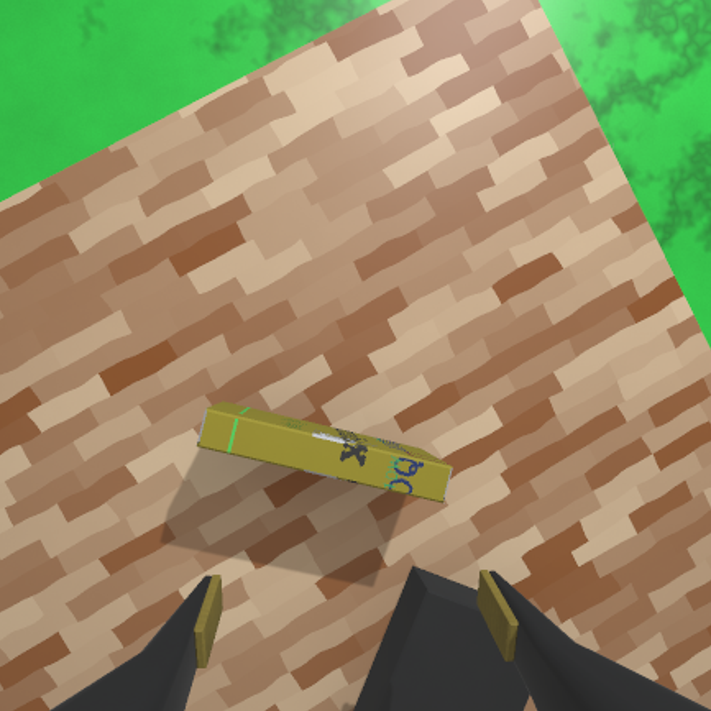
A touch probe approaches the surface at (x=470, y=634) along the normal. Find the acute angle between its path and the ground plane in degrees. 90 deg
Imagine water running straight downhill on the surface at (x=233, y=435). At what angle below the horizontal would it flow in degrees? 0 deg
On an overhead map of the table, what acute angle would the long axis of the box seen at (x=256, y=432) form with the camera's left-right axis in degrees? 14 deg
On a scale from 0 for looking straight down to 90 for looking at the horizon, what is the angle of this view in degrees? 8 deg
